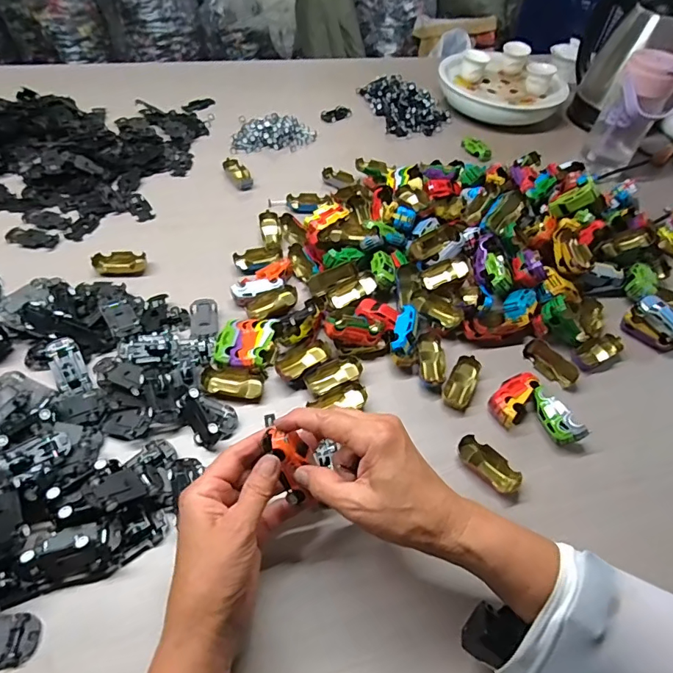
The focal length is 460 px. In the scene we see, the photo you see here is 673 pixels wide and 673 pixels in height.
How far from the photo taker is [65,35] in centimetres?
186.3

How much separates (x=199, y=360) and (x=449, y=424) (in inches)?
10.75

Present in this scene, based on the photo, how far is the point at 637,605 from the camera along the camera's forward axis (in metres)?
0.30

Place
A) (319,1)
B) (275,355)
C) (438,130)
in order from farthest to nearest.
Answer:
(319,1), (438,130), (275,355)

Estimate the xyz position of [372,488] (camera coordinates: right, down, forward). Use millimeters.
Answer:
(25, 102, 309)

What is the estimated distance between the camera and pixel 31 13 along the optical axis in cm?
181.2

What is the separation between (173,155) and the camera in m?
0.75

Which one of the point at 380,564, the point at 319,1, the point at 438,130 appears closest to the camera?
the point at 380,564

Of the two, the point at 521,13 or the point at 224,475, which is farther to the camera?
the point at 521,13

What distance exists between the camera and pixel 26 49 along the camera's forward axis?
189.8 cm

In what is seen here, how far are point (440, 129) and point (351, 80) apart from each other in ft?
0.81

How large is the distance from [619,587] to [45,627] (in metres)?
0.41

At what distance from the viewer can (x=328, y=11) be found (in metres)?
1.79

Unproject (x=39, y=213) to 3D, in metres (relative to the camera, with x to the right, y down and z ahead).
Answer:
(-0.414, -0.171, 0.639)

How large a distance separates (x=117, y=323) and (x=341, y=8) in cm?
195.1

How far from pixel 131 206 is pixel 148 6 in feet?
5.58

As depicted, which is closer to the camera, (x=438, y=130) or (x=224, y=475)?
(x=224, y=475)

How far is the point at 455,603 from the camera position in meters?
0.38

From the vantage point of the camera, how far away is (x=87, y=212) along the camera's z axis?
648 mm

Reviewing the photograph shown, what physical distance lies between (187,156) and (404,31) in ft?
6.05

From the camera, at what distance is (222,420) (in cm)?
45.9

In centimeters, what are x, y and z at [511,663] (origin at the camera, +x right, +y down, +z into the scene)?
(11.9, 22.2, 31.2)

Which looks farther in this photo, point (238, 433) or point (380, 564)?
point (238, 433)
